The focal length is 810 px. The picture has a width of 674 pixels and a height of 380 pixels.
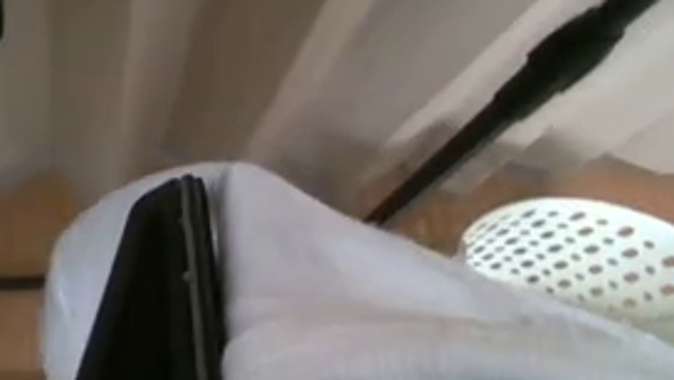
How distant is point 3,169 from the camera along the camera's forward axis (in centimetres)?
108.0

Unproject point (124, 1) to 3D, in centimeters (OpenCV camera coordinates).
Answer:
(-20.2, -18.0, 74.6)

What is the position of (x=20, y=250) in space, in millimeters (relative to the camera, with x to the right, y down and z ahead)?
(-477, 90, 1143)

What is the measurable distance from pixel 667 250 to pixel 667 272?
0.036 m

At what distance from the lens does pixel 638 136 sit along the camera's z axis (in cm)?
139.7

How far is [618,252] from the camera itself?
1.199m

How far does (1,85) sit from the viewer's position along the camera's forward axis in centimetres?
88.8

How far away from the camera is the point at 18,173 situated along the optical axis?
1121 mm

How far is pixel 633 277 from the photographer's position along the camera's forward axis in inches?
48.02

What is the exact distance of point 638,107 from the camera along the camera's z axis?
4.213ft

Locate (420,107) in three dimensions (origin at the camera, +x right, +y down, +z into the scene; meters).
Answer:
(0.102, -0.109, 1.123)

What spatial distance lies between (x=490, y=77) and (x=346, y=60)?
8.04 inches

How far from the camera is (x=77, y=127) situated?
99.8 cm

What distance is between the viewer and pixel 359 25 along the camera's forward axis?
88.5 centimetres

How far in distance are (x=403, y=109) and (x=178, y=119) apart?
30.1cm
